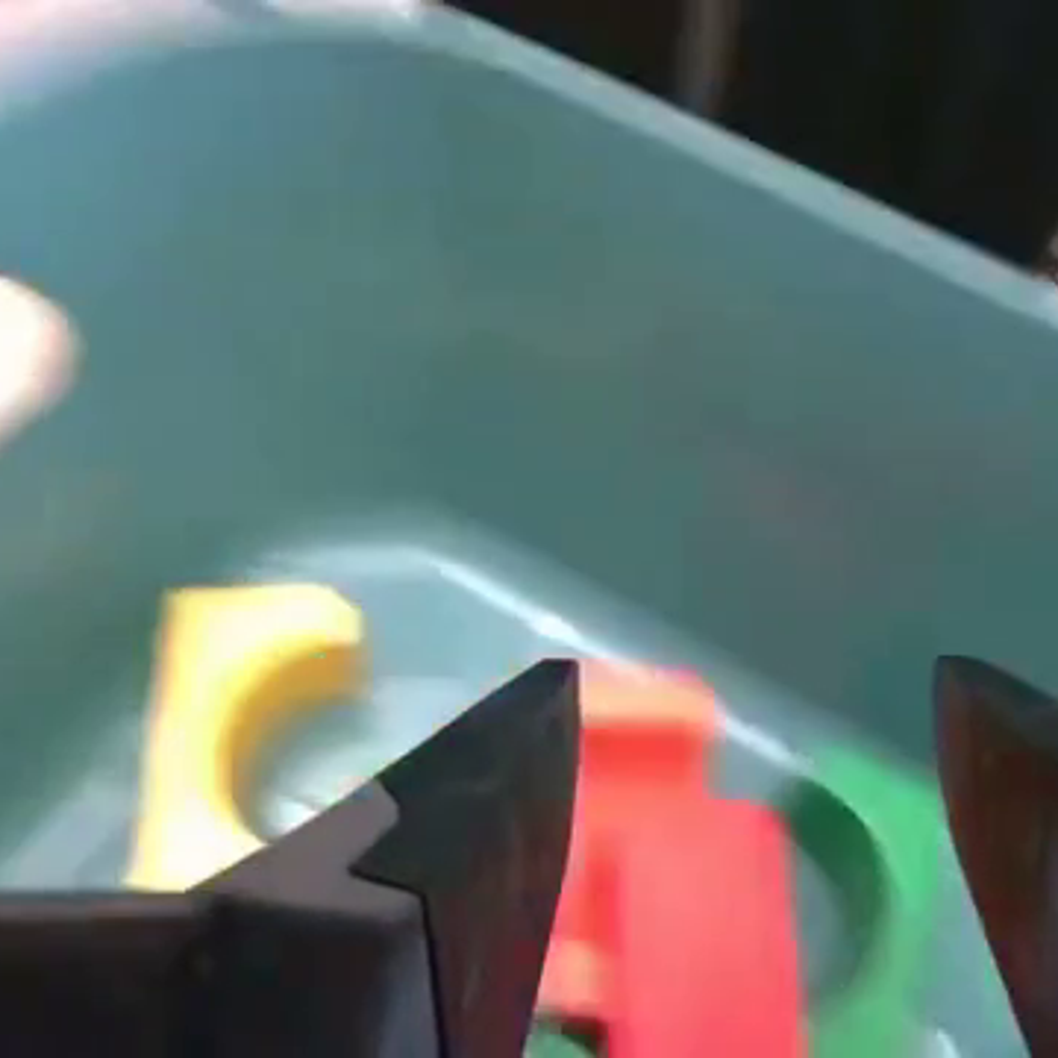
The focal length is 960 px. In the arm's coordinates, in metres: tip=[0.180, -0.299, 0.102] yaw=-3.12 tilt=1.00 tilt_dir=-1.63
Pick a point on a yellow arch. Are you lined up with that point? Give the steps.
Yellow arch: at (233, 692)
Where the gripper would land if it went straight down: (676, 868)
Offset right in the image ≈ -0.082 m
Offset up in the image ≈ 0.033 m
Image right, in the arm's axes = (cos(yaw), sin(yaw)) = (cos(-3.12), sin(-3.12)) = (-1.000, -0.022)
Image up, in the arm's axes = (-sin(yaw), cos(yaw)) = (0.022, -1.000)
Move = offset right * image right + offset up * image up = -0.082 * (-1.000, -0.022) + 0.033 * (0.022, -1.000) = (0.083, -0.031) m
Goal = tip + move = (0.180, -0.299) + (0.083, -0.031) = (0.263, -0.330) m
Length of the move = sqrt(0.083^2 + (-0.031)^2) = 0.089 m
Lined up (within 0.02 m)? 0.089 >= 0.02, so no
